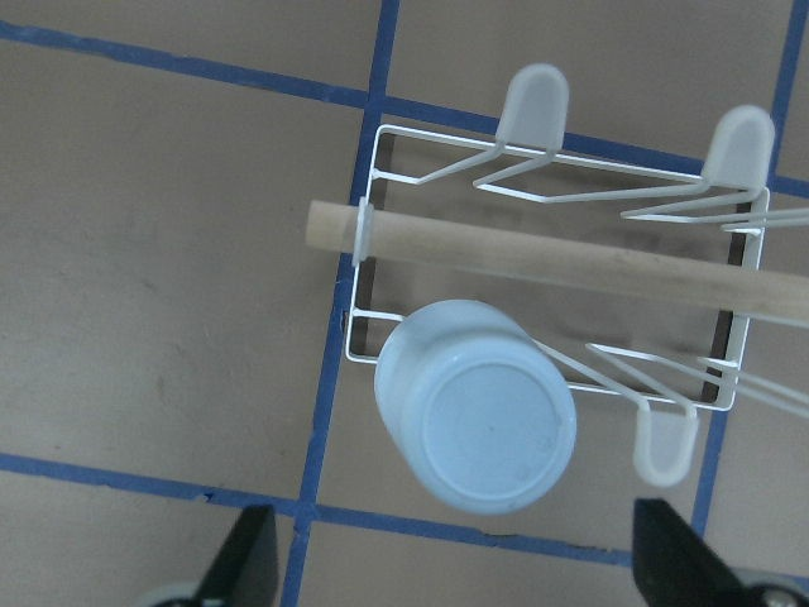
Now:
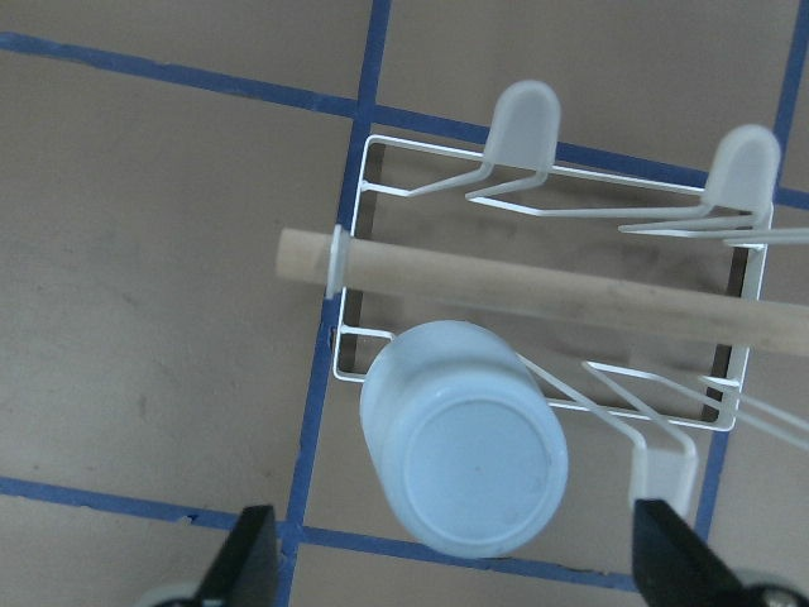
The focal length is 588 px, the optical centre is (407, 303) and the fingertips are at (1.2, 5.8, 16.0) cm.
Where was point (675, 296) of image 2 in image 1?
[678, 264]
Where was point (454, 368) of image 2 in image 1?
[468, 336]
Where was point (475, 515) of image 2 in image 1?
[489, 472]
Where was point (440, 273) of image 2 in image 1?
[459, 241]
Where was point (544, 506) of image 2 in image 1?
[554, 464]
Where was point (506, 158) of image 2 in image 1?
[518, 137]
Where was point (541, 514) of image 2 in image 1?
[552, 471]
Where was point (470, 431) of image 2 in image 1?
[485, 393]
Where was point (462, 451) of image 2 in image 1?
[477, 412]
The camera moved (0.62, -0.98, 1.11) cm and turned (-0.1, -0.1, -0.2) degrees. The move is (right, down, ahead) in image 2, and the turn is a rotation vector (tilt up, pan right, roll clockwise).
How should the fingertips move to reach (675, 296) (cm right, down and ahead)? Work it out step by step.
Match in image 1: (678, 264)
Lens distortion: small
Without the rotation = (678, 264) rotated by (0.1, 0.1, 0.2) degrees = (679, 264)
Parallax in y = 264 - 296 = -32 px
Pixels from centre = 264 - 303 = -39 px
Depth = (focal length * move down - pixels from centre * move ahead) / parallax = (588 * (-0.98) - (-39) * 1.11) / (-32) = (-576.24 - (-43.29)) / (-32) = -532.95 / (-32) = 16.7 cm
Right of the camera = (x - centre x) * depth / focal length = (675 - 407) * 16.7 / 588 = 7.6 cm
Down from the camera = (y - centre y) * depth / focal length = (296 - 303) * 16.7 / 588 = -0.2 cm
Offset = (right, down, depth) - fingertips = (7.6, -0.2, 16.7) - (1.2, 5.8, 16.0) = (6.4, -6.0, 0.7) cm
Between the fingers? no
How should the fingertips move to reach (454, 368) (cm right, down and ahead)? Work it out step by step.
Match in image 1: (468, 336)
Lens distortion: small
Without the rotation = (468, 336) rotated by (0.1, 0.1, 0.2) degrees = (469, 335)
Parallax in y = 335 - 368 = -33 px
Pixels from centre = 335 - 303 = 32 px
Depth = (focal length * move down - pixels from centre * move ahead) / parallax = (588 * (-0.98) - 32 * 1.11) / (-33) = (-576.24 - 35.52) / (-33) = -611.76 / (-33) = 18.5 cm
Right of the camera = (x - centre x) * depth / focal length = (454 - 407) * 18.5 / 588 = 1.5 cm
Down from the camera = (y - centre y) * depth / focal length = (368 - 303) * 18.5 / 588 = 2.0 cm
Offset = (right, down, depth) - fingertips = (1.5, 2.0, 18.5) - (1.2, 5.8, 16.0) = (0.3, -3.8, 2.5) cm
Between the fingers? no
